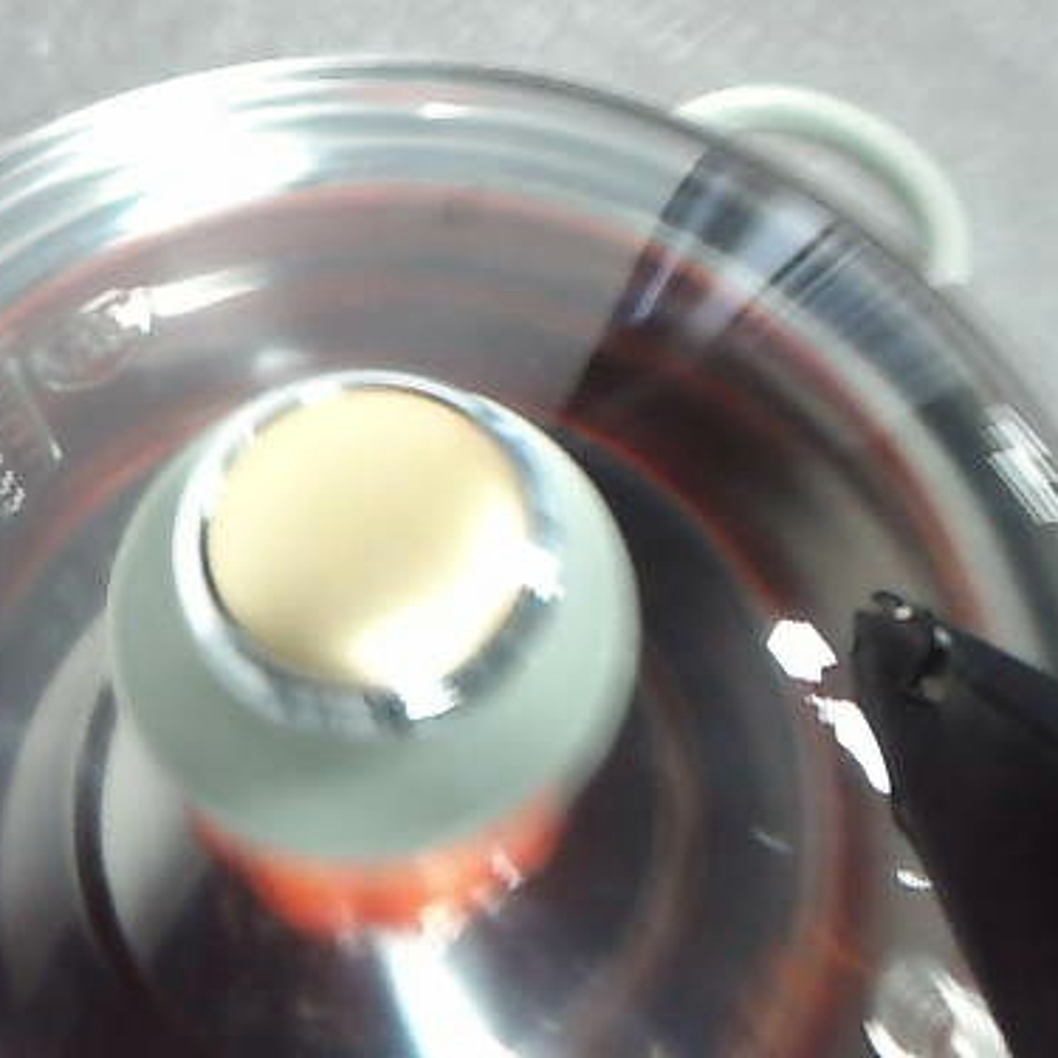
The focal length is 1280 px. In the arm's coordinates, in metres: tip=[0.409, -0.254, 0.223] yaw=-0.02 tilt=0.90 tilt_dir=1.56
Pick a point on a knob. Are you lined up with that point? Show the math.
Knob: at (373, 613)
Where the gripper would land if it went straight down: (431, 687)
Error right in the picture ≈ -0.007 m
Error up in the picture ≈ 0.009 m
Picture right, in the arm's axes = (cos(yaw), sin(yaw)) = (cos(-0.02), sin(-0.02)) = (1.000, -0.020)
Picture up, in the arm's axes = (-sin(yaw), cos(yaw)) = (0.020, 1.000)
Move = error right × picture right + error up × picture up = -0.007 × (1.000, -0.020) + 0.009 × (0.020, 1.000) = (-0.007, 0.009) m
Target = tip + move = (0.409, -0.254) + (-0.007, 0.009) = (0.402, -0.245) m
Length of the move = √((-0.007)² + 0.009²) = 0.011 m
Lined up (within 0.02 m)? 0.011 < 0.02, so yes
